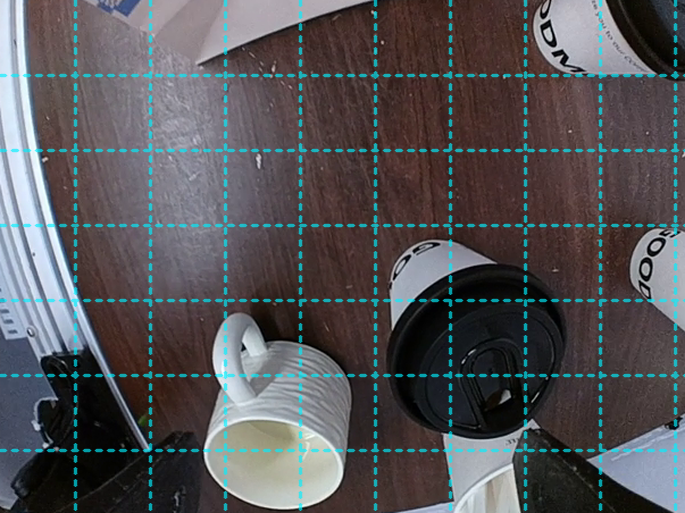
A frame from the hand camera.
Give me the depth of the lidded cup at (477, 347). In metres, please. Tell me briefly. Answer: 0.148 meters.
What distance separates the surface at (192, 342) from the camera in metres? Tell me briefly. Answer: Approximately 0.284 meters.
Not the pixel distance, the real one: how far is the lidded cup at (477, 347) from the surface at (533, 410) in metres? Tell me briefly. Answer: Straight line: 0.047 meters.
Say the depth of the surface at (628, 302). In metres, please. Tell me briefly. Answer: About 0.278 meters from the camera.
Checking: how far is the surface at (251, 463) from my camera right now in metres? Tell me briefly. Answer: Somewhere near 0.246 meters.
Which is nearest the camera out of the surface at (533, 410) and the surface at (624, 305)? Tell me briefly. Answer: Going with the surface at (533, 410).
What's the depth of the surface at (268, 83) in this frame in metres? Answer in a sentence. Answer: The depth is 0.230 meters.
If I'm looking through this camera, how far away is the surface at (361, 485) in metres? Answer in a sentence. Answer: That's 0.332 meters.
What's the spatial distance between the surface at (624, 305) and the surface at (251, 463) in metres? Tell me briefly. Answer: Around 0.336 meters.
